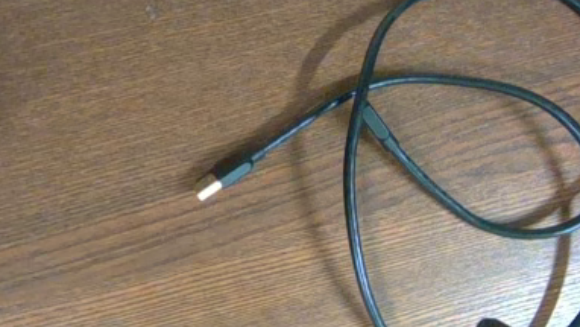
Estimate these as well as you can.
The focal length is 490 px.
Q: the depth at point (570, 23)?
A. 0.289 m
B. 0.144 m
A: A.
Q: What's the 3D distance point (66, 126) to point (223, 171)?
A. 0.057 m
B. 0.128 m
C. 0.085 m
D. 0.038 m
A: C.
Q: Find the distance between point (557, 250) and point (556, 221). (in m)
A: 0.015 m
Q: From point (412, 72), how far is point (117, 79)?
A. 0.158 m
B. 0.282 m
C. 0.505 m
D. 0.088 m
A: A.
